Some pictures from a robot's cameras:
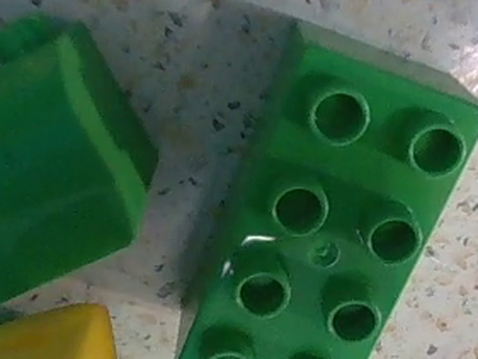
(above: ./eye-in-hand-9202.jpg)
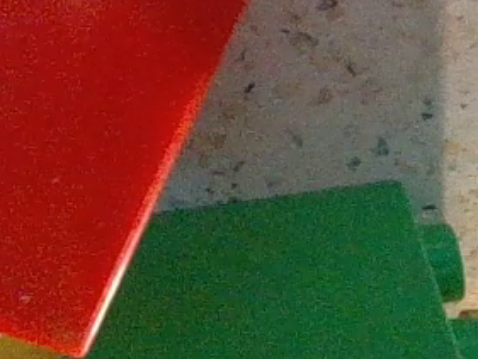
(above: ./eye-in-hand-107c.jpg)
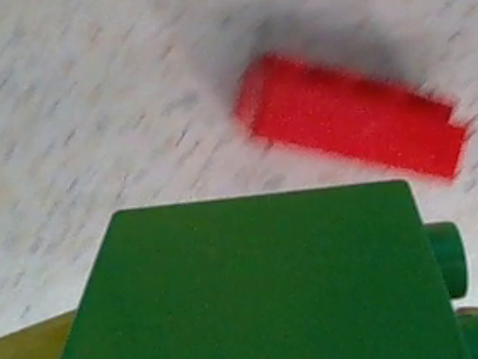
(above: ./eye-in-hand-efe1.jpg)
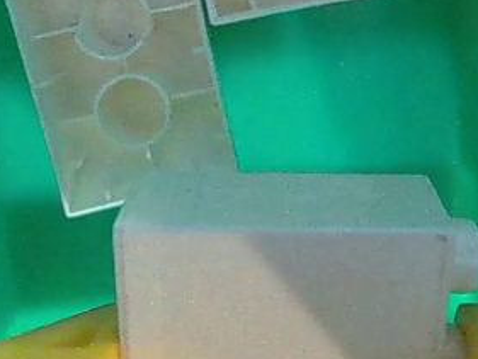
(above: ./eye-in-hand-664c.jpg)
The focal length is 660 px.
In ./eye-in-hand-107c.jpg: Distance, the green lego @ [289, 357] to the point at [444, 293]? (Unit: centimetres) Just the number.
2.5
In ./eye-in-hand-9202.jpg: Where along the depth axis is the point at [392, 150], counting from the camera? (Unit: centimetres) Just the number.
10.2
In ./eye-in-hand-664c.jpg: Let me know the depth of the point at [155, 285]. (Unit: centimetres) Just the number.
7.9
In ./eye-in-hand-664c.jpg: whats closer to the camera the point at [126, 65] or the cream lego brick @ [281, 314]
cream lego brick @ [281, 314]
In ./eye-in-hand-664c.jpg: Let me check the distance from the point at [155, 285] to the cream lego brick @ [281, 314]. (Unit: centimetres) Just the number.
1.5
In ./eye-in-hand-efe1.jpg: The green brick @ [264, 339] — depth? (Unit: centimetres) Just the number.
7.2
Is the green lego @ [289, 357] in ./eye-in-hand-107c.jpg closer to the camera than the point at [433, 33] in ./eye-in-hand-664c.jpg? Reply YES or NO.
YES
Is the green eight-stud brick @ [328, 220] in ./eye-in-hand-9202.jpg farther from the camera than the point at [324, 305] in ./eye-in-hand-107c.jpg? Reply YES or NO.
YES
